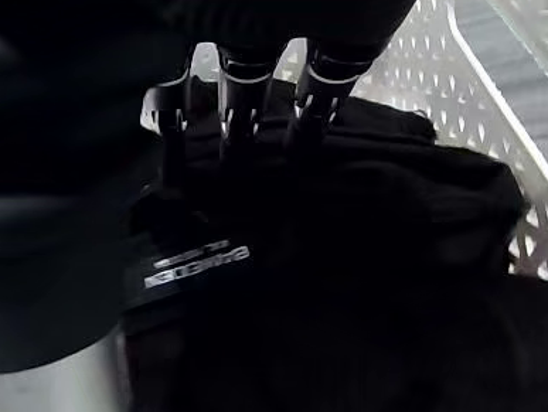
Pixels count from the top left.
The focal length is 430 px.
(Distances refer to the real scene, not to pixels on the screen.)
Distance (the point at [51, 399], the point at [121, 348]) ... 12 mm
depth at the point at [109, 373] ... 56 mm
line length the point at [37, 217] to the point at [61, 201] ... 3 mm
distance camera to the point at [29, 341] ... 47 mm
